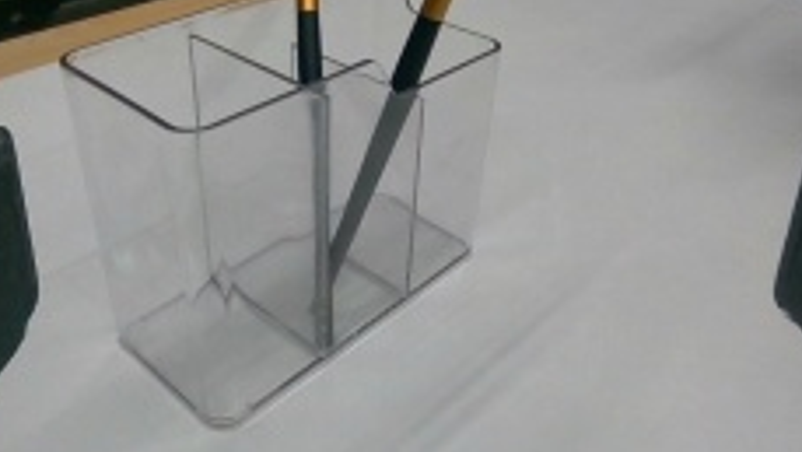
1. Suppose two grippers wait at opposite side edges of the image. Which one, left or right, has the shorter reach to the holder at (x=222, y=148)?
left
2. Measuring x from the photo's centre, increasing to the right, is the holder at (x=222, y=148)'s horizontal error negative or positive?
negative
